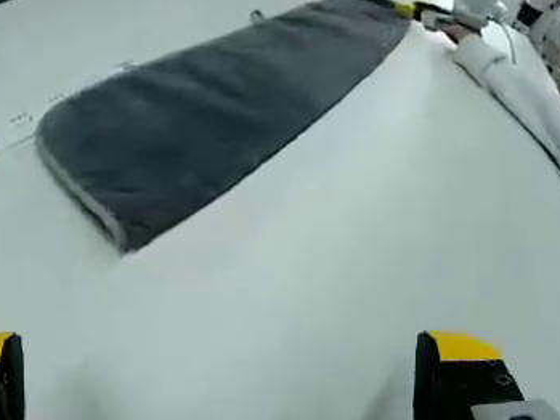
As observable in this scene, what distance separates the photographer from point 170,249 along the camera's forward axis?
0.183 m

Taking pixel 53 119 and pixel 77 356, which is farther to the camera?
pixel 53 119

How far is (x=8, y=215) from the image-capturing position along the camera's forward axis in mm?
170

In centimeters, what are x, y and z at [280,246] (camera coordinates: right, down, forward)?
(0.0, 2.1, 19.9)

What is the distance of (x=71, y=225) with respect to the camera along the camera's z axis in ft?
0.581

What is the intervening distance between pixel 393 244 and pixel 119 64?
1.031 feet

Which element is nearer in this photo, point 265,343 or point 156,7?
point 265,343

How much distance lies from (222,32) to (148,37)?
0.097 metres

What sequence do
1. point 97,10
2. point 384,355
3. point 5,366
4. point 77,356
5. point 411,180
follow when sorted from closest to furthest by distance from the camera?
1. point 5,366
2. point 77,356
3. point 384,355
4. point 411,180
5. point 97,10

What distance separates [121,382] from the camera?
0.131m

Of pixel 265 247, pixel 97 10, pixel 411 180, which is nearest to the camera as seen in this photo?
pixel 265 247

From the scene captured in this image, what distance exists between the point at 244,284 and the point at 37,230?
5.15 inches

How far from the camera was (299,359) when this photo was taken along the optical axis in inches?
6.21

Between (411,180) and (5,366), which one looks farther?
(411,180)

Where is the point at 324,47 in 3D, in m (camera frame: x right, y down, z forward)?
(0.062, -0.198, 0.385)

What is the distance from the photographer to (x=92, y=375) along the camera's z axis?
0.422ft

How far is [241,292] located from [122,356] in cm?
7.0

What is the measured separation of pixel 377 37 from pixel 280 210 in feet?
1.290

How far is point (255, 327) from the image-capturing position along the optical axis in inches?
6.47

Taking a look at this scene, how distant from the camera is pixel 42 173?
19.7 cm

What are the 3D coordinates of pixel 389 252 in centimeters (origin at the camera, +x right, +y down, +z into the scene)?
(7.1, 2.8, 21.1)

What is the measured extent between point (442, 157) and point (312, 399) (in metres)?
0.242

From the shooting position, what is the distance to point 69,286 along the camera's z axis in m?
0.154
